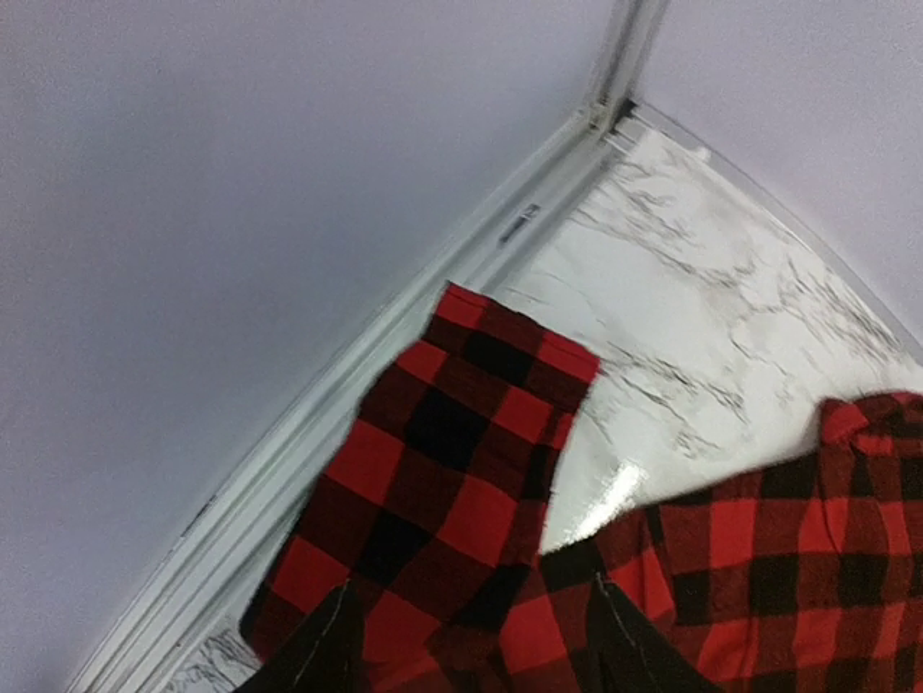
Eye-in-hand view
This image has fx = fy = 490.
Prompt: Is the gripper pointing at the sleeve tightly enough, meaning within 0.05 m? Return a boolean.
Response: False

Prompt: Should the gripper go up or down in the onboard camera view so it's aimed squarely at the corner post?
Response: up

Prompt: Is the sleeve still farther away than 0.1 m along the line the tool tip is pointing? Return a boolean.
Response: True

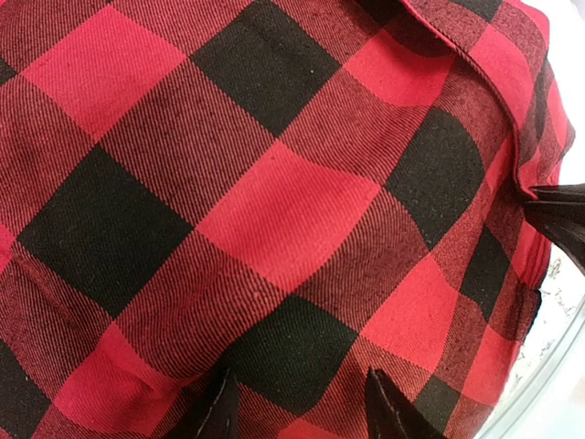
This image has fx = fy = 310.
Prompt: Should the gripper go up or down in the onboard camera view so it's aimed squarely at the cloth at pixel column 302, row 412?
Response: down

